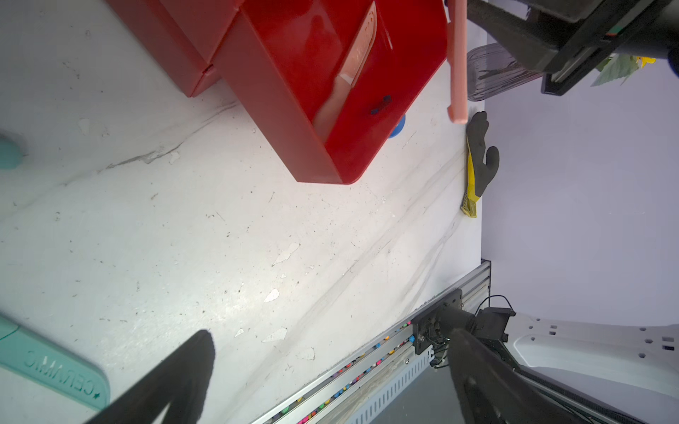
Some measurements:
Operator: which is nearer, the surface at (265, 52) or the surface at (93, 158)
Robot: surface at (265, 52)
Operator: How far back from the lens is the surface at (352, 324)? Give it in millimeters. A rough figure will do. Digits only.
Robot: 354
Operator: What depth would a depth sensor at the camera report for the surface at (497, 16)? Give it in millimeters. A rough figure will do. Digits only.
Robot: 168
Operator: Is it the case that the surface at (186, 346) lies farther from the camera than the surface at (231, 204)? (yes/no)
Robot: No
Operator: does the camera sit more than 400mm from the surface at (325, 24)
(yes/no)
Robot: No
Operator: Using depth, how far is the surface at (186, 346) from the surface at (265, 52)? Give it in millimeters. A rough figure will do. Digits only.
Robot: 118
